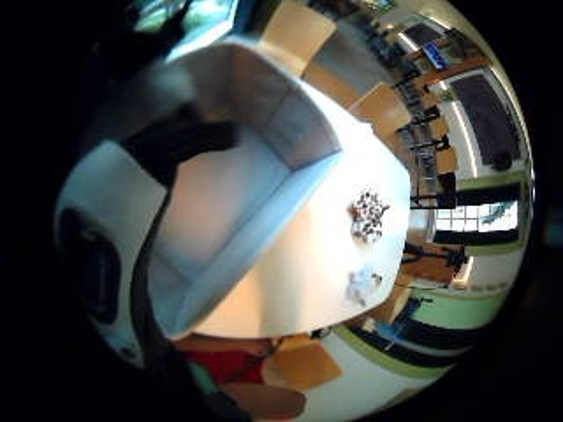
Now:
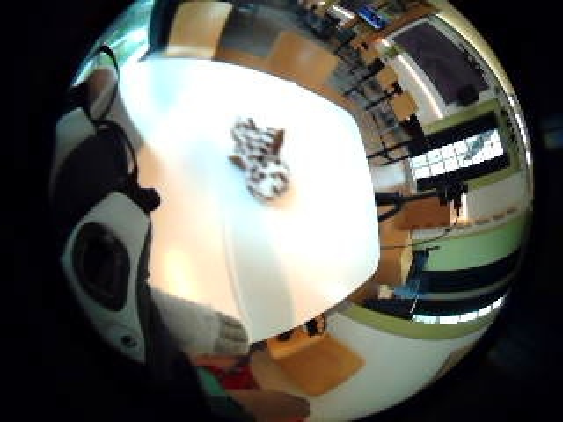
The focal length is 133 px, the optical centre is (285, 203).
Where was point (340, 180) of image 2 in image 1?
[389, 234]
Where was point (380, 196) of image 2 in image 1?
[409, 247]
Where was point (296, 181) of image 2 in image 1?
hidden
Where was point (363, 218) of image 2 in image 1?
[392, 263]
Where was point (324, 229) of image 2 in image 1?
[372, 266]
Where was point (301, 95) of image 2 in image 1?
[383, 158]
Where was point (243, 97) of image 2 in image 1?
[353, 157]
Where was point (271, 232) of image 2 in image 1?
[349, 264]
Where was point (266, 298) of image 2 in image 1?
[332, 304]
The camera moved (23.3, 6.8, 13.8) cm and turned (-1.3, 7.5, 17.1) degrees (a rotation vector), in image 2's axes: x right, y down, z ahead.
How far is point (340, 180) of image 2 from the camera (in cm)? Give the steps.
In image 1: (389, 234)
Lens distortion: too large to triangulate
Estimated depth ≈ 39.3 cm
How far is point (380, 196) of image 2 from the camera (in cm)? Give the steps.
In image 1: (409, 247)
Lens distortion: too large to triangulate
Estimated depth ≈ 51.0 cm
